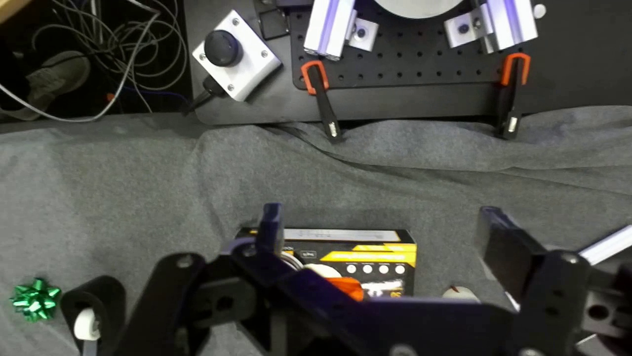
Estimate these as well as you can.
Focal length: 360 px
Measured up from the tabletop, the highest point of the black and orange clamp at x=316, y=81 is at 4.3 centimetres.
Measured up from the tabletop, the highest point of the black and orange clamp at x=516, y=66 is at 4.6 centimetres.
